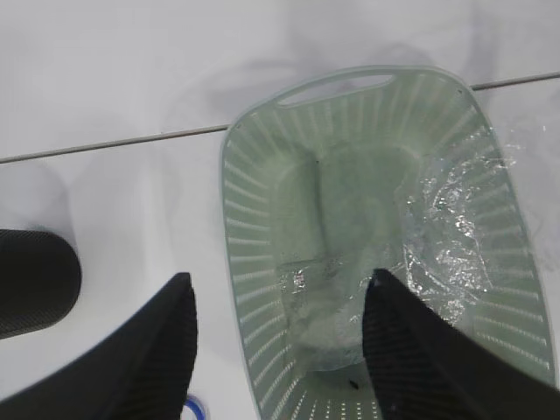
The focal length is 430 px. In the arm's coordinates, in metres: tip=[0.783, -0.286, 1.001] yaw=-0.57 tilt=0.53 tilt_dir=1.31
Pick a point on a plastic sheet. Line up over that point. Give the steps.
Plastic sheet: at (456, 235)
Going straight down, the gripper lands at: (319, 247)
Gap right in the image ≈ 0.093 m
Gap up in the image ≈ 0.009 m
Image right, in the arm's axes = (cos(yaw), sin(yaw)) = (cos(-0.57), sin(-0.57)) = (0.842, -0.540)
Image up, in the arm's axes = (-sin(yaw), cos(yaw)) = (0.540, 0.842)
Move = gap right · image right + gap up · image up = 0.093 · (0.842, -0.540) + 0.009 · (0.540, 0.842) = (0.083, -0.043) m
Target = tip + move = (0.783, -0.286) + (0.083, -0.043) = (0.866, -0.329) m
Distance to move = √(0.083² + (-0.043)²) = 0.093 m
Lined up before the move (within 0.02 m)? 0.093 ≥ 0.02, so no
